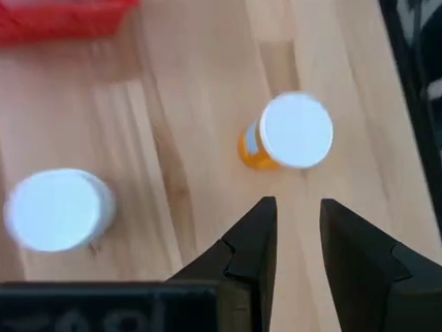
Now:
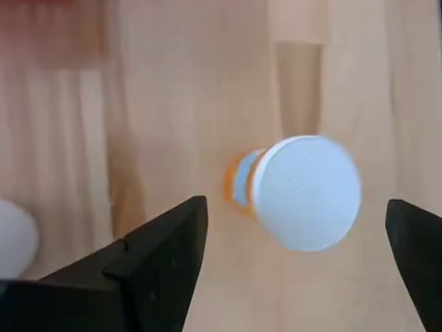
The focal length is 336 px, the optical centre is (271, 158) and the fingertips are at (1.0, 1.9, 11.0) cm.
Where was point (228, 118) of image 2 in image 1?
[232, 102]
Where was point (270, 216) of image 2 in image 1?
[274, 148]
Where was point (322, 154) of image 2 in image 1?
[301, 107]
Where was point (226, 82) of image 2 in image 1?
[227, 76]
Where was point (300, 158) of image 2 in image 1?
[286, 109]
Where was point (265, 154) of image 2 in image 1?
[262, 113]
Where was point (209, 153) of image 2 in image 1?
[223, 128]
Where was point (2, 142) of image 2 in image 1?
[83, 138]
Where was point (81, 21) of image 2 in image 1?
[122, 50]
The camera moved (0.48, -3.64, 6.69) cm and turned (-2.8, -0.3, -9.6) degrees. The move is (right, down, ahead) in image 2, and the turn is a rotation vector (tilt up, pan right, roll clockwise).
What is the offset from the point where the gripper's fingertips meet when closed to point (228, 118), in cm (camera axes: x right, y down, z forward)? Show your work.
Match in image 1: (232, 102)
Lens distortion: small
Without the rotation = (232, 102) rotated by (2.8, 0.3, 9.6) degrees = (245, 79)
Parallax in y = 79 - 118 = -39 px
Pixels from centre = 79 - 158 = -79 px
Depth = (focal length * move down - pixels from centre * move ahead) / parallax = (336 * (-3.64) - (-79) * 6.69) / (-39) = (-1223.04 - (-528.51)) / (-39) = -694.53 / (-39) = 17.8 cm
Right of the camera = (x - centre x) * depth / focal length = (228 - 271) * 17.8 / 336 = -2.3 cm
Down from the camera = (y - centre y) * depth / focal length = (118 - 158) * 17.8 / 336 = -2.1 cm
Offset = (right, down, depth) - fingertips = (-2.3, -2.1, 17.8) - (1.0, 1.9, 11.0) = (-3.3, -4.0, 6.8) cm
Would closing now pinch that exact spot? no
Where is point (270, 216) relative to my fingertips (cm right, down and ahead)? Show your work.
Match in image 1: (274, 148)
Lens distortion: small
Without the rotation = (274, 148) rotated by (2.8, 0.3, 9.6) degrees = (279, 132)
Parallax in y = 132 - 216 = -84 px
Pixels from centre = 132 - 158 = -26 px
Depth = (focal length * move down - pixels from centre * move ahead) / parallax = (336 * (-3.64) - (-26) * 6.69) / (-84) = (-1223.04 - (-173.94)) / (-84) = -1049.1 / (-84) = 12.5 cm
Right of the camera = (x - centre x) * depth / focal length = (270 - 271) * 12.5 / 336 = 0.0 cm
Down from the camera = (y - centre y) * depth / focal length = (216 - 158) * 12.5 / 336 = 2.2 cm
Offset = (right, down, depth) - fingertips = (0.0, 2.2, 12.5) - (1.0, 1.9, 11.0) = (-1.0, 0.3, 1.5) cm
Would closing now pinch that exact spot? maybe
